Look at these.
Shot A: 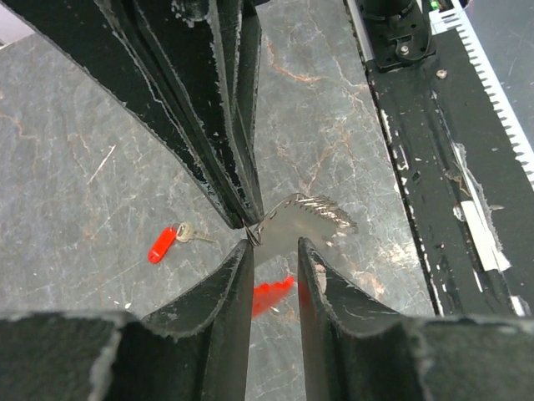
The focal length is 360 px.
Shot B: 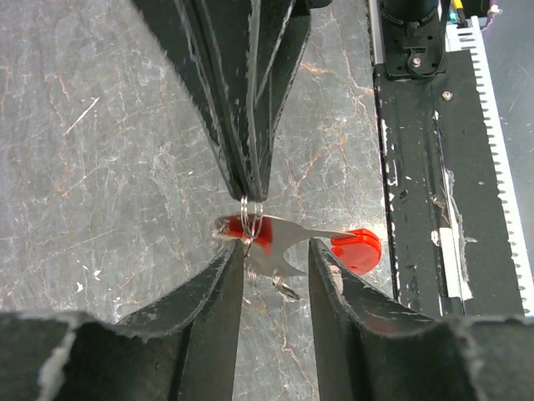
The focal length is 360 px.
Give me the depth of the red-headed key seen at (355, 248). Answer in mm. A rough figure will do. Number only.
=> 174
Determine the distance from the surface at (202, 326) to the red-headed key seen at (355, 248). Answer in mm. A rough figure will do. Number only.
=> 117
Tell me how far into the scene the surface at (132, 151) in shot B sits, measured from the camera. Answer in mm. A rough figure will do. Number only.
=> 465
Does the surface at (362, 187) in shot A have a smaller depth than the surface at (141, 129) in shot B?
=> yes
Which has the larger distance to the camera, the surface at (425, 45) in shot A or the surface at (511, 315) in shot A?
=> surface at (425, 45) in shot A
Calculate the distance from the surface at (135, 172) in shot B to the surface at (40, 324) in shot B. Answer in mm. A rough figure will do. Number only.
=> 446
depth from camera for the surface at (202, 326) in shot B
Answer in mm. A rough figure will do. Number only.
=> 71
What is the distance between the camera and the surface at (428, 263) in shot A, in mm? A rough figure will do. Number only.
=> 340
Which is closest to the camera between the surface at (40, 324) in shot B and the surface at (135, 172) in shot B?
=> surface at (40, 324) in shot B
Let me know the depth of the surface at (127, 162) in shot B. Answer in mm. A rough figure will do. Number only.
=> 461
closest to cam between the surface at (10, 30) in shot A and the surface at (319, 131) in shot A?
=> surface at (319, 131) in shot A
